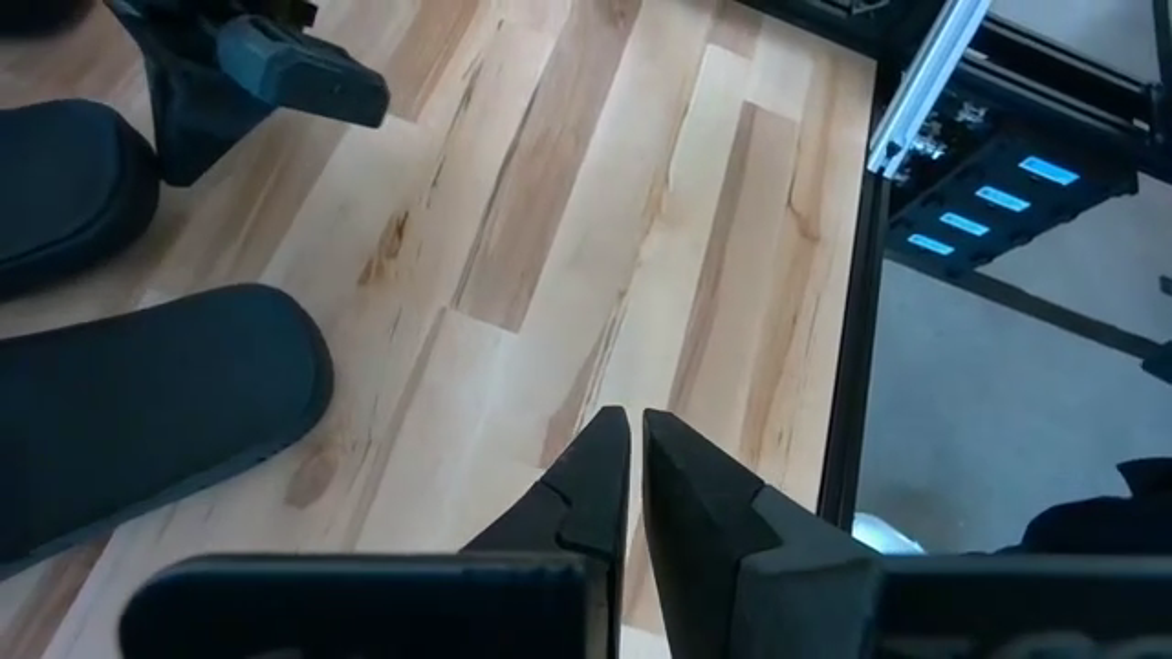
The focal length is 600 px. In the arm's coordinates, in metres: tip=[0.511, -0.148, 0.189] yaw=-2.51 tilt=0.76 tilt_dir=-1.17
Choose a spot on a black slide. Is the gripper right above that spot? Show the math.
Black slide: at (156, 396)
Spot straight below the gripper: (528, 523)
Error right in the picture ≈ -0.165 m
Error up in the picture ≈ 0.047 m
Picture right, in the arm's axes = (cos(yaw), sin(yaw)) = (cos(-2.51), sin(-2.51)) = (-0.807, -0.590)
Picture up, in the arm's axes = (-sin(yaw), cos(yaw)) = (0.590, -0.807)
Move = error right · picture right + error up · picture up = -0.165 · (-0.807, -0.590) + 0.047 · (0.590, -0.807) = (0.161, 0.059) m
New position = tip + move = (0.511, -0.148) + (0.161, 0.059) = (0.672, -0.089) m
Distance to move = √(0.161² + 0.059²) = 0.171 m
Lined up (within 0.02 m)? 0.171 ≥ 0.02, so no
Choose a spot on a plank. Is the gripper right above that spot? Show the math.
Plank: at (555, 249)
Spot straight below the gripper: (528, 523)
Error right in the picture ≈ 0.009 m
Error up in the picture ≈ 0.152 m
Picture right, in the arm's axes = (cos(yaw), sin(yaw)) = (cos(-2.51), sin(-2.51)) = (-0.807, -0.590)
Picture up, in the arm's axes = (-sin(yaw), cos(yaw)) = (0.590, -0.807)
Move = error right · picture right + error up · picture up = 0.009 · (-0.807, -0.590) + 0.152 · (0.590, -0.807) = (0.082, -0.128) m
New position = tip + move = (0.511, -0.148) + (0.082, -0.128) = (0.593, -0.276) m
Distance to move = √(0.082² + (-0.128)²) = 0.152 m
Lined up (within 0.02 m)? 0.152 ≥ 0.02, so no
